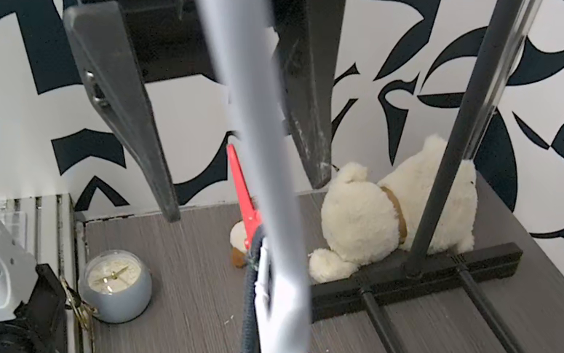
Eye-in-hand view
Compute the norm of the vector from the spot at (495, 203) to the teddy bear @ (372, 209). Measure in mm. A rough figure will do.
Answer:
314
Depth of the spot at (14, 60) from the viewer, in mm? A rough figure will do.
Answer:
671
nearer the camera? the teddy bear @ (372, 209) or the spot at (370, 154)
Answer:
teddy bear @ (372, 209)
Quick one: the spot at (412, 127) nearer the lens than the spot at (25, 134)? True or false?
Answer:
False.
For the log: distance between the spot at (370, 154) and the spot at (14, 60), in mm? A rough figure will do.
Answer:
571
What's the distance from my viewpoint to the spot at (495, 203), in mm? A rough figure will do.
Answer:
872
